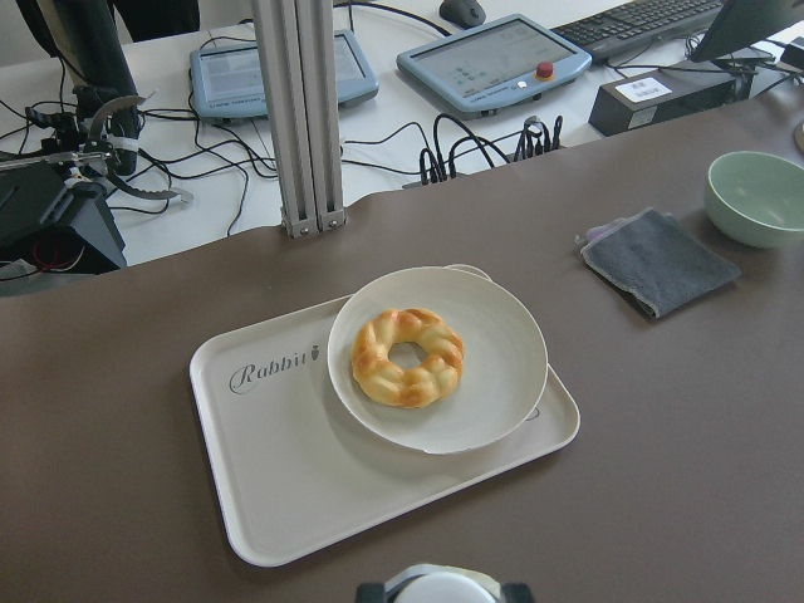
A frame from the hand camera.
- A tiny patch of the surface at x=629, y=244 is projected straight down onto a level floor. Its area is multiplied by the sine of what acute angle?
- about 86 degrees
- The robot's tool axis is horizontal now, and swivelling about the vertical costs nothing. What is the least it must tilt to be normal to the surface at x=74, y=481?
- about 90 degrees
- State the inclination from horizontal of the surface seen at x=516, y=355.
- about 26 degrees
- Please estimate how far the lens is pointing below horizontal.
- about 49 degrees
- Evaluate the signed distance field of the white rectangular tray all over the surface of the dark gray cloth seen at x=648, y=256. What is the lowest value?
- about 151 millimeters
